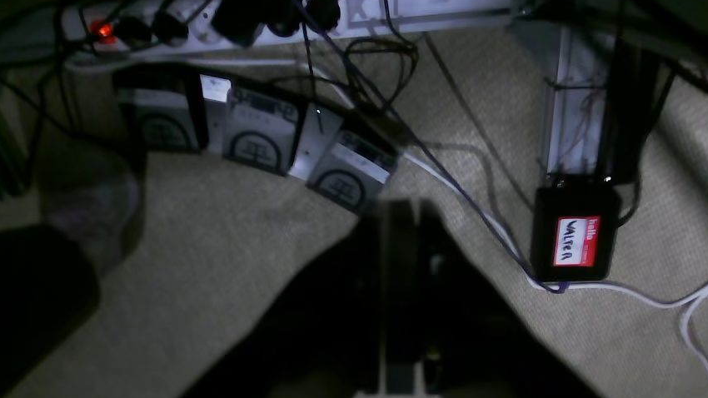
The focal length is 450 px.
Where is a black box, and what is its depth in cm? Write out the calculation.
Position in the image: (573, 235)
Opposite edges: (570, 280), (579, 182)
Span in the image = √((579 − 570)² + (280 − 182)²) = 98 px
True span ≈ 13.6 cm
Distance from the camera = focal length × true span / span in the image = 450 × 13.6 / 98 = 62.4 cm
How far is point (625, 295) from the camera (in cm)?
77.3
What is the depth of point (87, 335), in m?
0.860
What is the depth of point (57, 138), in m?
0.619
